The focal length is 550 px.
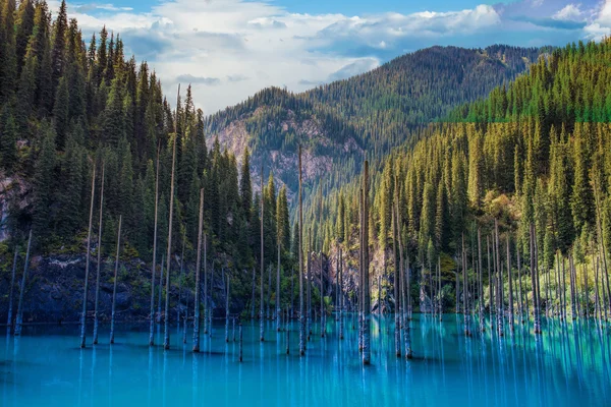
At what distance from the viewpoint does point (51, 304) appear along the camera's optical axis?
60875 millimetres

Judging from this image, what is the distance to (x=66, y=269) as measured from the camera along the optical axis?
6222 cm

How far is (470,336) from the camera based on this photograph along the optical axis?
2243 inches

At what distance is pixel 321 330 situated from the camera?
6388cm

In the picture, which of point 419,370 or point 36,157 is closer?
point 419,370

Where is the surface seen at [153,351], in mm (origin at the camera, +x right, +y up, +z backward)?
(-11245, -10944, -40375)

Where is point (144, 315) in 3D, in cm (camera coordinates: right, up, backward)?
(-1991, -1388, -6744)

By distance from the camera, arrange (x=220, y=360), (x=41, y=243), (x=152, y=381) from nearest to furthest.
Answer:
(x=152, y=381), (x=220, y=360), (x=41, y=243)

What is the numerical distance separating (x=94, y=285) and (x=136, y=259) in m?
8.74

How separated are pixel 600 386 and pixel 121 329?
153 ft

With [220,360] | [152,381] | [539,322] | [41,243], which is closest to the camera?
[152,381]

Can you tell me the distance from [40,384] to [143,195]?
54.2 m

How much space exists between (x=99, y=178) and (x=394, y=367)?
56.2 meters

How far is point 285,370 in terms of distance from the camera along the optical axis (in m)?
33.4

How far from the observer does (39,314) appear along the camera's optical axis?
60719 millimetres

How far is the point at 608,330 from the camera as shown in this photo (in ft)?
192

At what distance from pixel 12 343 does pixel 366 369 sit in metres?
27.9

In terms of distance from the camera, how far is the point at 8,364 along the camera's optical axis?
32.2 metres

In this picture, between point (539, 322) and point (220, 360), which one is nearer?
point (220, 360)

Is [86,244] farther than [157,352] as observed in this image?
Yes

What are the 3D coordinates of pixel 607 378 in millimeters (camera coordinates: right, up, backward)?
(16683, -9650, -30203)

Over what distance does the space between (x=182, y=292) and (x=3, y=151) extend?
91.8 feet

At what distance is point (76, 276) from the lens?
62.4m
